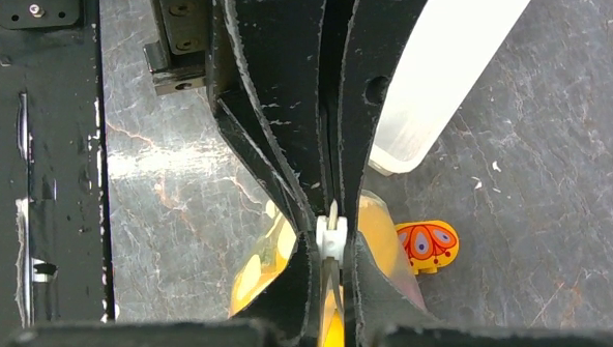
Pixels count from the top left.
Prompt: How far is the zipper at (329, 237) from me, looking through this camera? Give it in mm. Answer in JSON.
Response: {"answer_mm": 134}

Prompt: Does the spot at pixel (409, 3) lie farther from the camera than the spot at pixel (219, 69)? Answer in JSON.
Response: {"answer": false}

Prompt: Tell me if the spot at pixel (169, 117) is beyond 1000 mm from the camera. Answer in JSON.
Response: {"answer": false}

